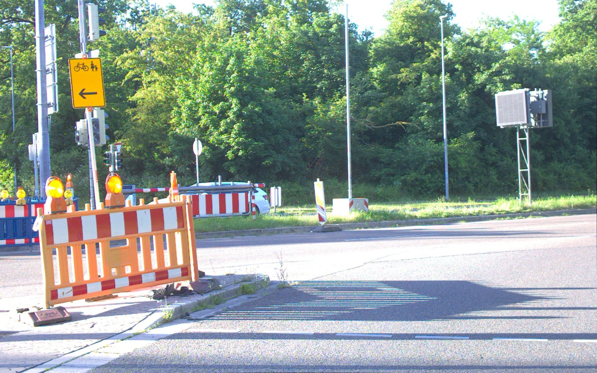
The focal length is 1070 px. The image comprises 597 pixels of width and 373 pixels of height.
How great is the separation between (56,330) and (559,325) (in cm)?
490

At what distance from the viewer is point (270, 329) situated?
10239 mm

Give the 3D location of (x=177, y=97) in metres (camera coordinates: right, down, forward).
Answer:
(-6.79, -4.84, 60.54)

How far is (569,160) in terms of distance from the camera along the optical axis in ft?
224

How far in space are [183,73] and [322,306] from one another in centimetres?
5190

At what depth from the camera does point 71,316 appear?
1057cm

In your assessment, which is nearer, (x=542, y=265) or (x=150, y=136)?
(x=542, y=265)

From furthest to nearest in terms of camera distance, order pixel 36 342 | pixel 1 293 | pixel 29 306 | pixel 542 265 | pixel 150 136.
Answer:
pixel 150 136 > pixel 542 265 > pixel 1 293 > pixel 29 306 > pixel 36 342

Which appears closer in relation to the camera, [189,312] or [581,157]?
[189,312]

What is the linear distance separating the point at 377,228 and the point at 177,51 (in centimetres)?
3693

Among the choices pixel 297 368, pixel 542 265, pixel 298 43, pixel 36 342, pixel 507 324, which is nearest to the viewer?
pixel 297 368

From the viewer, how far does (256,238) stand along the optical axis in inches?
990

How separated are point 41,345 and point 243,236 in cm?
1659

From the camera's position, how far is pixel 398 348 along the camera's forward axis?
9244mm

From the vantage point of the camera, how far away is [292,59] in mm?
66982

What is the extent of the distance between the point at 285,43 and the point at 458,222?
126 ft

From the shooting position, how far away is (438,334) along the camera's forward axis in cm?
1003

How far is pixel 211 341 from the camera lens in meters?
9.50

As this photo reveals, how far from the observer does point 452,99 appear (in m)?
62.9

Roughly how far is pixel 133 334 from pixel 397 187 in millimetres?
48907

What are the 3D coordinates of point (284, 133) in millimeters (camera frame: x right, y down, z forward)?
(-694, -2717, 59519)

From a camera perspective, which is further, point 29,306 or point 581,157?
point 581,157

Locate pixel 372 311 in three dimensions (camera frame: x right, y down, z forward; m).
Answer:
(0.82, 1.38, 11.50)
